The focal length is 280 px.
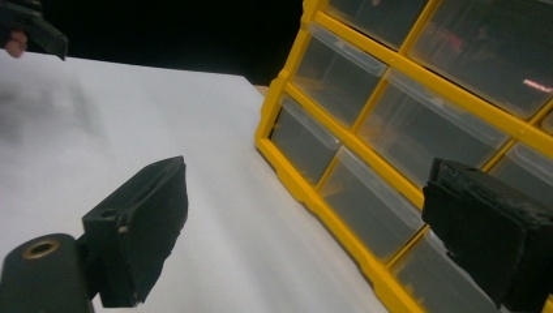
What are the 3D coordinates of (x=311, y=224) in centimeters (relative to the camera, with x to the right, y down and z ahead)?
(4.5, 8.5, 35.5)

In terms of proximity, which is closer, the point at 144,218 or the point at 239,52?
the point at 144,218

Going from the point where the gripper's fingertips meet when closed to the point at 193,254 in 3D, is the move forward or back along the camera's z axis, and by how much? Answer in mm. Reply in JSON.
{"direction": "forward", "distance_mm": 154}

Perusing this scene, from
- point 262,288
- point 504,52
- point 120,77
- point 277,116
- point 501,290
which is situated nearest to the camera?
point 501,290

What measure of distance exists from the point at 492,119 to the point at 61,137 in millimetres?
424

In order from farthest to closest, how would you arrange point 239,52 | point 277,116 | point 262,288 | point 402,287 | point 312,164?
1. point 239,52
2. point 277,116
3. point 312,164
4. point 402,287
5. point 262,288

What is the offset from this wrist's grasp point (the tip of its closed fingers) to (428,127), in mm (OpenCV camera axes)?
(134, -36, 150)

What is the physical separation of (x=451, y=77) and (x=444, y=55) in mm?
21

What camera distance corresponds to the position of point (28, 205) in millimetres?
245

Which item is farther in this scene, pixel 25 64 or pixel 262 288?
pixel 25 64

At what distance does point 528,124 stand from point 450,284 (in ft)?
0.497

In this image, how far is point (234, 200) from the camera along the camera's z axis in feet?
1.120

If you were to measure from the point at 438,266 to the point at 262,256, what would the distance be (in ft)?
0.553

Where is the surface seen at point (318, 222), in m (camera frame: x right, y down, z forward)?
(0.056, 0.084, 0.365)

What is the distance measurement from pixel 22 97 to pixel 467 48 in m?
0.485

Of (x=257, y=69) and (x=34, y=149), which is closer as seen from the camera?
(x=34, y=149)

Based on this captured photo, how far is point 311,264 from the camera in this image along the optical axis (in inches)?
12.12

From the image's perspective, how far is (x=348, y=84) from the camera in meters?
0.320

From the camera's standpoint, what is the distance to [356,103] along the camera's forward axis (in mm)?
317

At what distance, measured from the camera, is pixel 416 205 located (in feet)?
0.887

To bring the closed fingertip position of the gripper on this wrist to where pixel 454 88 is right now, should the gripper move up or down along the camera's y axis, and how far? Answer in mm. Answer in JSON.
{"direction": "up", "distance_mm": 66}

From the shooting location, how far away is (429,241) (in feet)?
0.846

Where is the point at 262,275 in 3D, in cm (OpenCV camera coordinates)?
(-1.2, 11.6, 27.6)

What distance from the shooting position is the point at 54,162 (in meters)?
0.290

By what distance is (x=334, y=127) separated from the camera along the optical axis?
1.094 feet

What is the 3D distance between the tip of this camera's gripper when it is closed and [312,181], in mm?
267

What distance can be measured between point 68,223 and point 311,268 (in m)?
0.235
